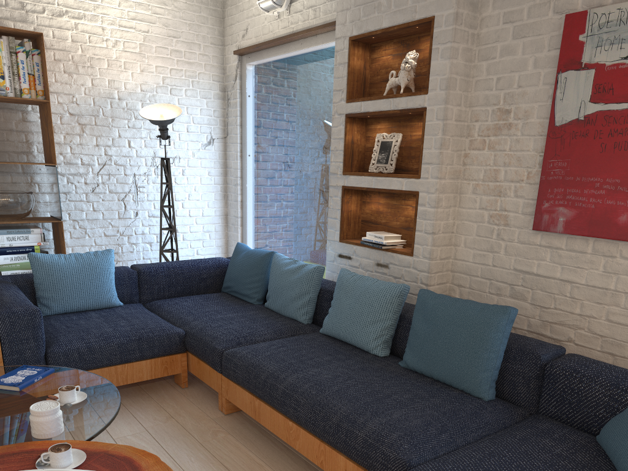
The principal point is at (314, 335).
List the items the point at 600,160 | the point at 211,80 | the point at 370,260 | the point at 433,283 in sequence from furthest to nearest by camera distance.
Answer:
the point at 211,80 → the point at 370,260 → the point at 433,283 → the point at 600,160

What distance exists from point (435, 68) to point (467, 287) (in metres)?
1.19

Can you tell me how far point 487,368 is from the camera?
2.33 meters

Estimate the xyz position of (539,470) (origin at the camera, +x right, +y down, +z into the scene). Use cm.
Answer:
(76, 46, 180)

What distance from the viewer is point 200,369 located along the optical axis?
3246 mm

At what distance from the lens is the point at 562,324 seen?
8.70 feet

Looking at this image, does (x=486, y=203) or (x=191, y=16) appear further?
(x=191, y=16)

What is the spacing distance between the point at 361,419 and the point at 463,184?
158 cm

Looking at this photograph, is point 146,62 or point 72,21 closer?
point 72,21

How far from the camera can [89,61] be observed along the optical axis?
419cm

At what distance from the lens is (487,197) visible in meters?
2.88

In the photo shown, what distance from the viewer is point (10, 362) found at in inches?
108

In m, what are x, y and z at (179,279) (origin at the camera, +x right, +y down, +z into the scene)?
(-1.01, -0.42, 4.01)

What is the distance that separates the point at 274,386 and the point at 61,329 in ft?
4.71

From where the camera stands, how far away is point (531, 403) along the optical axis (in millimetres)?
2368

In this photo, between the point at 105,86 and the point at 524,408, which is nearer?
the point at 524,408

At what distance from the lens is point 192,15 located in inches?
179

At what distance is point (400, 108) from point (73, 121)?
8.87ft

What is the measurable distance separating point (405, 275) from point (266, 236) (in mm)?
2030

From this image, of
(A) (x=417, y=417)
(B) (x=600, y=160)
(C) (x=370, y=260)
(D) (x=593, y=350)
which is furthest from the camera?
(C) (x=370, y=260)

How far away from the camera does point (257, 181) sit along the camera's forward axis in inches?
192

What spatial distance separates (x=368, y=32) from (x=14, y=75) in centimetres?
242

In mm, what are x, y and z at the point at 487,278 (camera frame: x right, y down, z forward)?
(960, -313, 2962)
